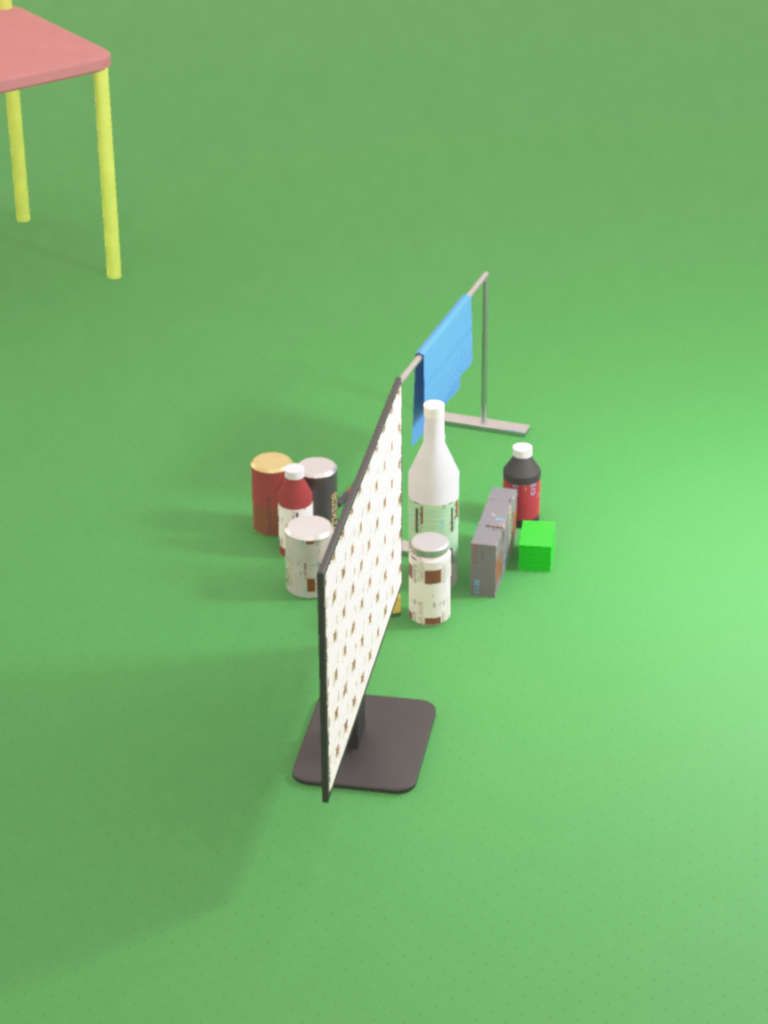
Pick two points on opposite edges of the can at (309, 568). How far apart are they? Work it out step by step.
Actual size: about 12.5 cm
Opposite edges: (309, 516), (309, 598)
Apparent size = 598 - 516 = 82 px
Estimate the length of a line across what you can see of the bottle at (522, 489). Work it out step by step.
Actual size: about 13.2 cm
Opposite edges: (522, 443), (522, 523)
Apparent size = 523 - 443 = 80 px
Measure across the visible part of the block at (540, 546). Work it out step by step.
Actual size: about 5.3 cm
Opposite edges: (519, 545), (553, 547)
Apparent size = sqrt((553 - 519)^2 + (547 - 545)^2) = 34 px
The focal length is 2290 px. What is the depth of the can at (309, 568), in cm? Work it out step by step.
Distance = focal length * actual size / apparent size = 2290 * 12.5 / 82 = 349.1 cm
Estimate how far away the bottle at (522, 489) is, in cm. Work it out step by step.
Distance = focal length * actual size / apparent size = 2290 * 13.2 / 80 = 377.9 cm
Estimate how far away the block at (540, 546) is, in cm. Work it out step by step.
Distance = focal length * actual size / apparent size = 2290 * 5.3 / 34 = 357.0 cm
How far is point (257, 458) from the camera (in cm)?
365.4
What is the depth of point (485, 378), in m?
3.96
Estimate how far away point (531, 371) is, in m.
4.21
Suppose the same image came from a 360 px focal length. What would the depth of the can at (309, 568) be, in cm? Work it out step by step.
Distance = focal length * actual size / apparent size = 360 * 12.5 / 82 = 54.9 cm
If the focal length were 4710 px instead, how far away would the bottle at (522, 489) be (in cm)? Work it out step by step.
Distance = focal length * actual size / apparent size = 4710 * 13.2 / 80 = 777.1 cm
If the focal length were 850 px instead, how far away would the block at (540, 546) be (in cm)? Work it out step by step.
Distance = focal length * actual size / apparent size = 850 * 5.3 / 34 = 132.5 cm
